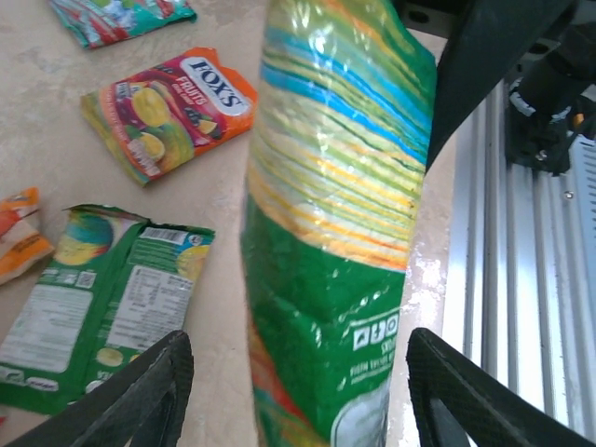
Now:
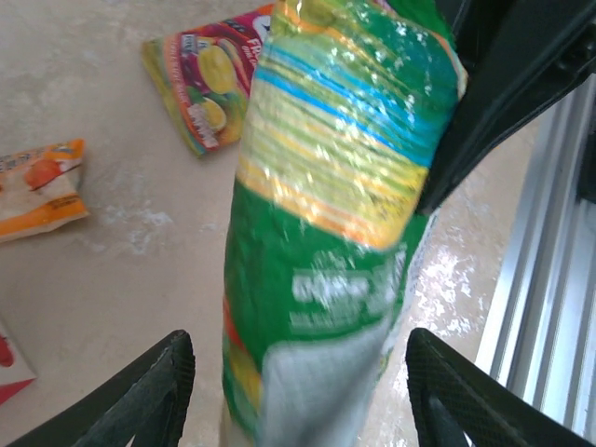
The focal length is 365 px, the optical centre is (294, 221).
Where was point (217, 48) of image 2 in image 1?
[149, 90]
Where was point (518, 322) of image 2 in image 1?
[477, 285]
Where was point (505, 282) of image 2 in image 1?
[457, 252]
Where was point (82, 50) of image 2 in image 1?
[26, 114]
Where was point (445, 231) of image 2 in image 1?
hidden
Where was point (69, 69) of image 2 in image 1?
[14, 131]
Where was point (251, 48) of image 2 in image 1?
[181, 85]
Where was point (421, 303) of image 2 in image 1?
hidden
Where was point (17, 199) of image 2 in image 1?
out of view
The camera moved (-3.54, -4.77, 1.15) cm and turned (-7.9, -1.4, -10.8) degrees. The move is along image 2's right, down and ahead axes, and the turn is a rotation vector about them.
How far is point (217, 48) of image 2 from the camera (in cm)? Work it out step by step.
In image 1: (149, 90)
Lens distortion: small
Corrected for the turn = (149, 90) rotated by (7.9, 1.4, 10.8) degrees = (183, 5)
Disparity in y = 5 − 48 = -43 px
Pixels from centre = 5 − 221 = -216 px
Depth = (focal length × move down − pixels from centre × move ahead) / disparity = (365 × (-4.77) − (-216) × 1.15) / (-43) = (-1741.05 − (-248.4)) / (-43) = -1492.65 / (-43) = 34.7 cm
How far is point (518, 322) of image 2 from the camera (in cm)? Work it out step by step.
In image 1: (477, 285)
Lens distortion: small
Corrected for the turn = (477, 285) rotated by (7.9, 1.4, 10.8) degrees = (474, 268)
Disparity in y = 268 − 322 = -54 px
Pixels from centre = 268 − 221 = 47 px
Depth = (focal length × move down − pixels from centre × move ahead) / disparity = (365 × (-4.77) − 47 × 1.15) / (-54) = (-1741.05 − 54.05) / (-54) = -1795.1 / (-54) = 33.2 cm
